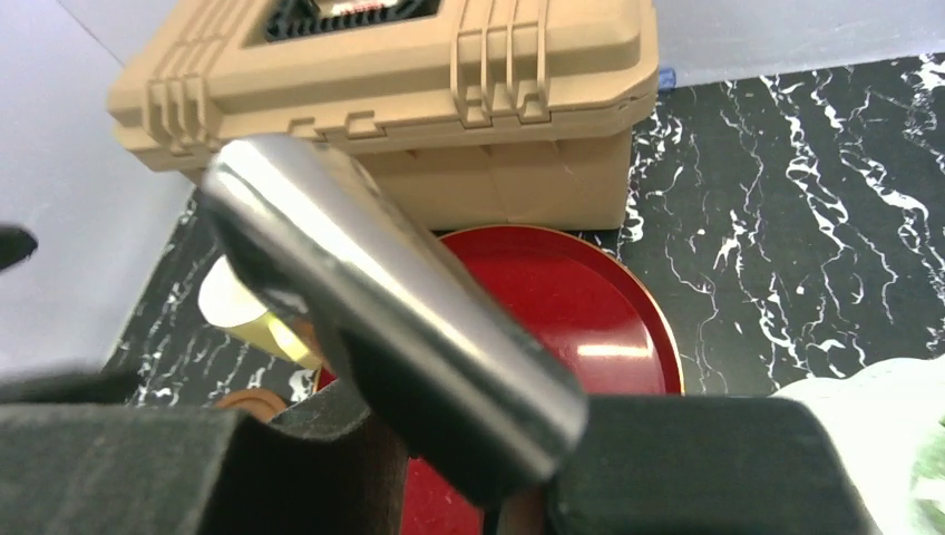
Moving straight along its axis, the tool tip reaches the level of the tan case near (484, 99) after 19.5cm.
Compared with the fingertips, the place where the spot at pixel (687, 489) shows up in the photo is lower.
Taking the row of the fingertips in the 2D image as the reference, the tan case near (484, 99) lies above it.
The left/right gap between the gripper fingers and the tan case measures 1.7cm to the right.
